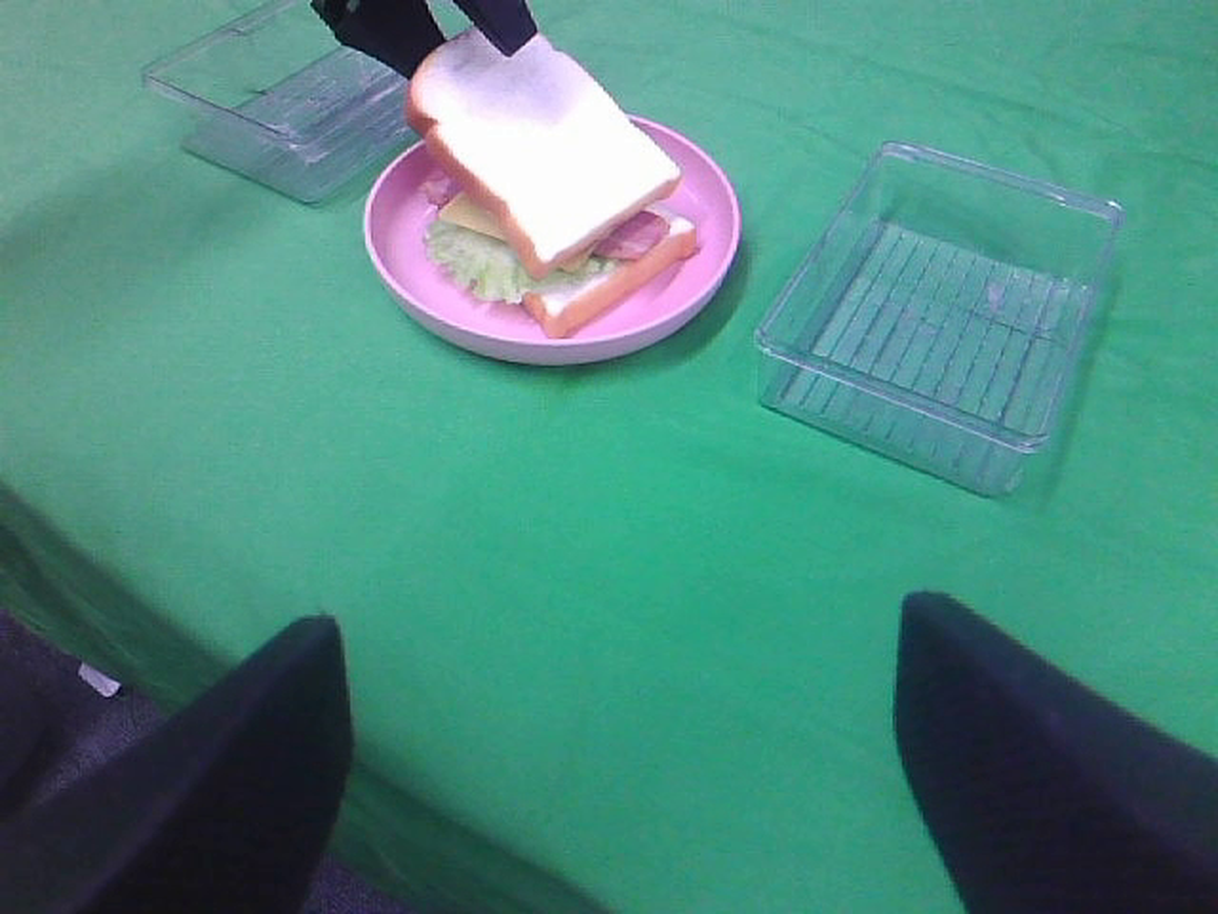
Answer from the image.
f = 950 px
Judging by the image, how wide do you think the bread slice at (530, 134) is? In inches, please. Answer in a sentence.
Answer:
The true width of the bread slice at (530, 134) is 3.6 inches.
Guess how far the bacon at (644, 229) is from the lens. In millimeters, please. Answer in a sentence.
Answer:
The distance between the lens and the bacon at (644, 229) is 515 millimeters.
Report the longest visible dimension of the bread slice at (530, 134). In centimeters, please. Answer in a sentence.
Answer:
A ruler laid along the bread slice at (530, 134) would read about 13.1 centimeters.
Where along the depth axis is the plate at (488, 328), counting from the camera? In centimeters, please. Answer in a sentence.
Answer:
The distance from the camera to the plate at (488, 328) is 49.3 centimeters.
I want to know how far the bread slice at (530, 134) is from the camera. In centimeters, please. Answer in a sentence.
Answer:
Relative to the camera, the bread slice at (530, 134) sits at a depth of 50.2 centimeters.
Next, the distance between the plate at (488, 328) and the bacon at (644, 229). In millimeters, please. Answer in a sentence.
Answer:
From the plate at (488, 328) to the bacon at (644, 229) it is 101 millimeters.
